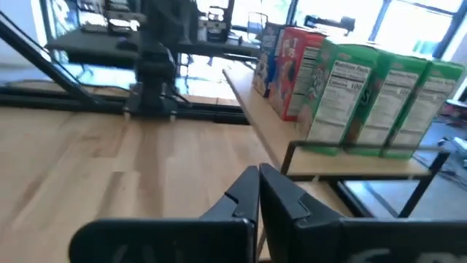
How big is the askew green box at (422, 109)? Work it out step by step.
True span: about 9.8 cm
Endpoints: (403, 144), (448, 62)
Span in pixels = sqrt((448 - 403)^2 + (144 - 62)^2) = 94 px
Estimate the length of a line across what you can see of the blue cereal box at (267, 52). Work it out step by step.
True span: about 11.8 cm
Endpoints: (259, 92), (274, 24)
Span in pixels = sqrt((274 - 259)^2 + (92 - 24)^2) = 70 px
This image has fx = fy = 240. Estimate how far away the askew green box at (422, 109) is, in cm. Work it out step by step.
Depth = focal length * true span / span in pixels = 240 * 9.8 / 94 = 25.0 cm
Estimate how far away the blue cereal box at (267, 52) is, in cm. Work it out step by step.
Depth = focal length * true span / span in pixels = 240 * 11.8 / 70 = 40.5 cm
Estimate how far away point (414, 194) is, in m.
0.301
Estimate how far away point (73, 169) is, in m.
0.390
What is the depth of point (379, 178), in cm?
26.7
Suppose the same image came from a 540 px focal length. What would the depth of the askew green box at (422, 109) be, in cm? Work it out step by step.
Depth = focal length * true span / span in pixels = 540 * 9.8 / 94 = 56.3 cm
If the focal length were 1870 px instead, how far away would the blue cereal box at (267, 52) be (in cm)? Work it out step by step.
Depth = focal length * true span / span in pixels = 1870 * 11.8 / 70 = 315.2 cm
